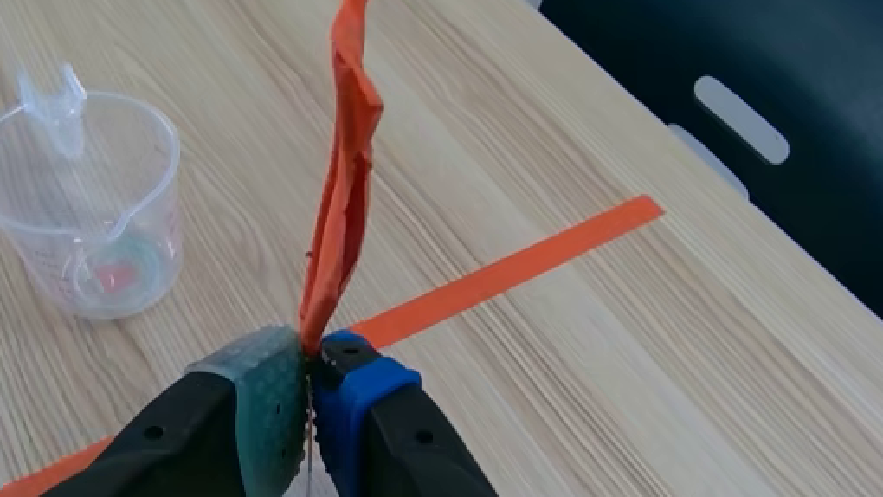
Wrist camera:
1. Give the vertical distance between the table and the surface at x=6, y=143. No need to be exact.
Its height is 8 cm.
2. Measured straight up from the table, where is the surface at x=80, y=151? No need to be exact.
It's 6 cm up.
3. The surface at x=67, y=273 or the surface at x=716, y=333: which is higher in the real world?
It's the surface at x=67, y=273.
